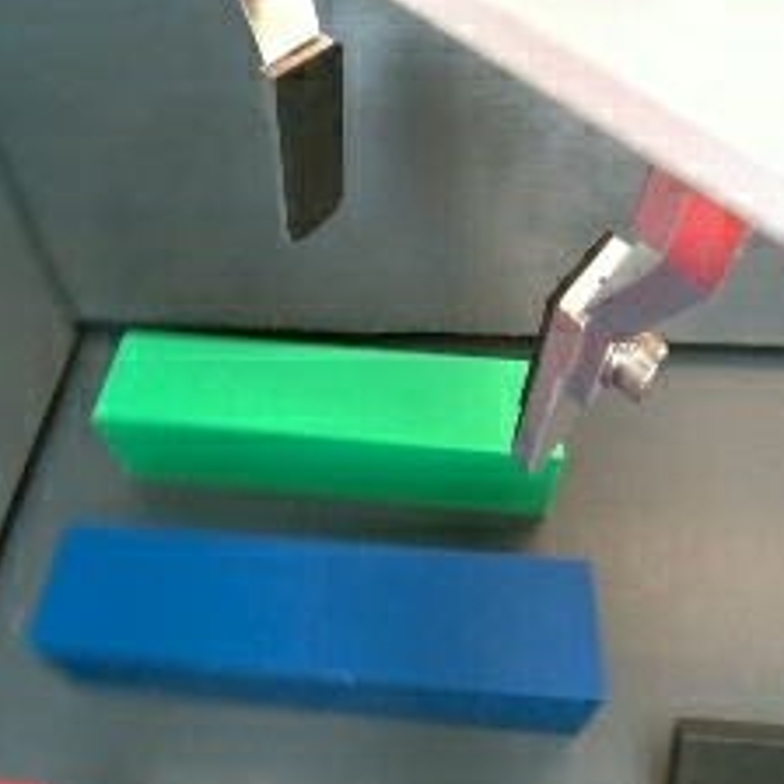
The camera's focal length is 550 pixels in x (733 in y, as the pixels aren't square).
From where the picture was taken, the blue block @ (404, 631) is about 187 mm away.
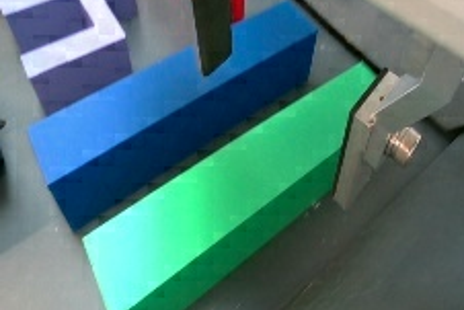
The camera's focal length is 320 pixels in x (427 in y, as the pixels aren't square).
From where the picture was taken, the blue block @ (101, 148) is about 178 mm away.
